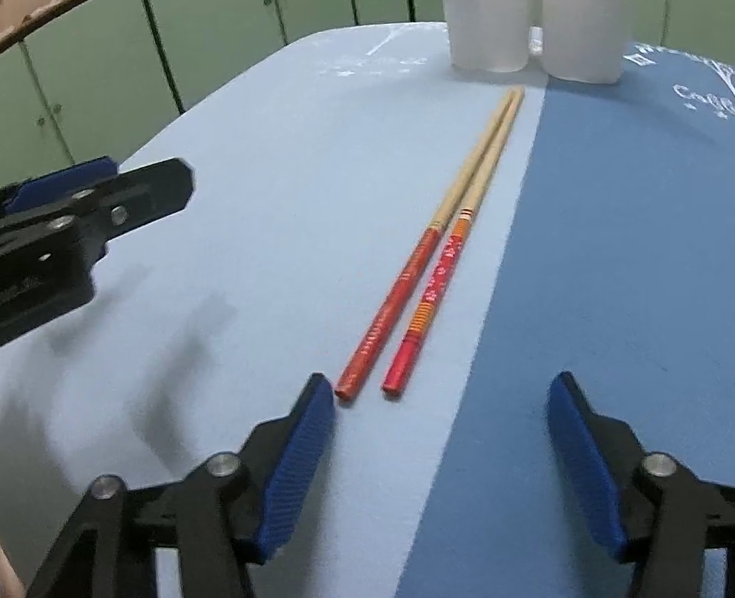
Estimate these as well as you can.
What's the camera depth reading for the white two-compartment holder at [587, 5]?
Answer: 8.6 in, roughly.
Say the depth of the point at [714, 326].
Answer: It's 4.6 in away.
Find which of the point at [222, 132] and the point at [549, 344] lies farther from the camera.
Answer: That's the point at [222, 132].
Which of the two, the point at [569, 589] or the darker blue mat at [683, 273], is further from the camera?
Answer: The darker blue mat at [683, 273] is the more distant one.
